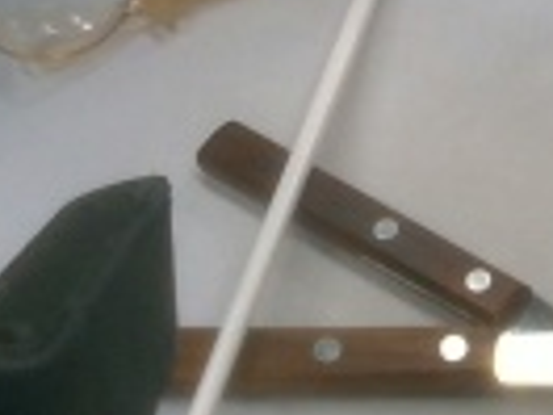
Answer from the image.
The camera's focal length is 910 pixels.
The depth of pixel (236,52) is 28 cm.
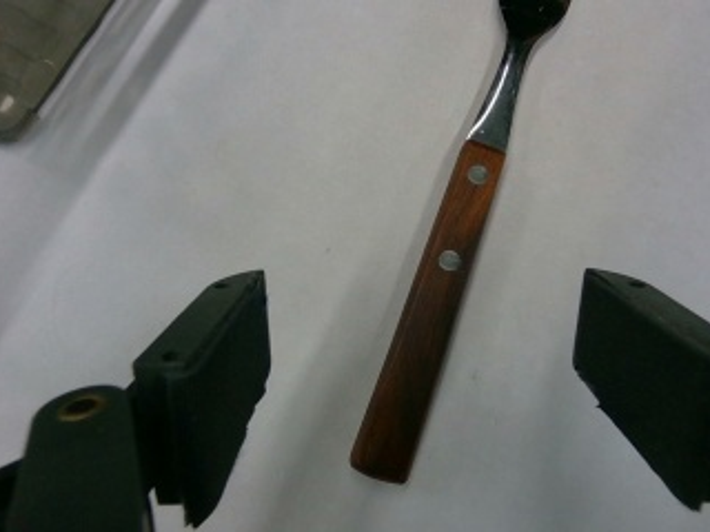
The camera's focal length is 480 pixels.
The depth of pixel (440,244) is 13 cm.
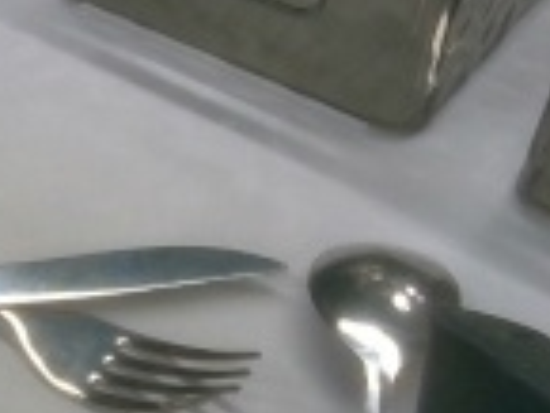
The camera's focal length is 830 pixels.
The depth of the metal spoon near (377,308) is 22 cm.
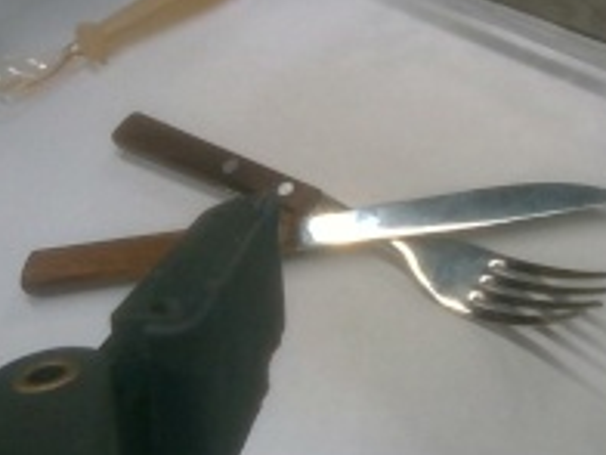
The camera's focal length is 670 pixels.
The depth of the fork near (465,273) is 21 cm.
